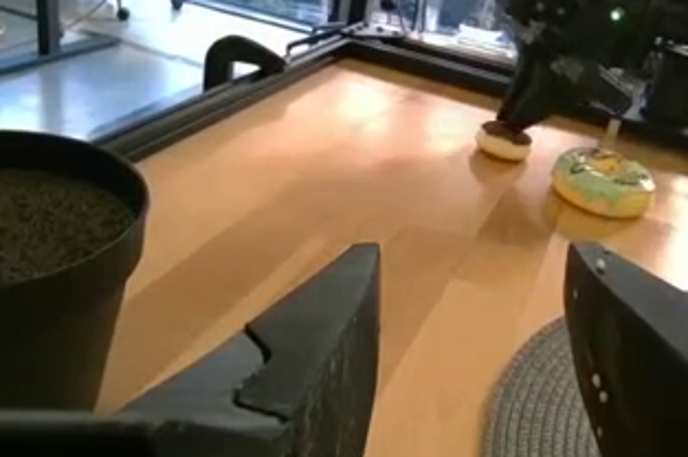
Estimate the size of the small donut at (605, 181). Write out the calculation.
Real size: about 7.9 cm
Edges: (555, 163), (648, 201)
Apparent size = sqrt((648 - 555)^2 + (201 - 163)^2) = 100 px
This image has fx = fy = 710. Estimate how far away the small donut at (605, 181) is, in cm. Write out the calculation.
Depth = focal length * real size / apparent size = 710 * 7.9 / 100 = 56.1 cm
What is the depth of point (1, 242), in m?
0.258
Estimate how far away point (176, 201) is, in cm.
47.1
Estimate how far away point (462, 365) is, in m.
0.367
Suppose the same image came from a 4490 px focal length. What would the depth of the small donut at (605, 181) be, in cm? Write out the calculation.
Depth = focal length * real size / apparent size = 4490 * 7.9 / 100 = 354.7 cm
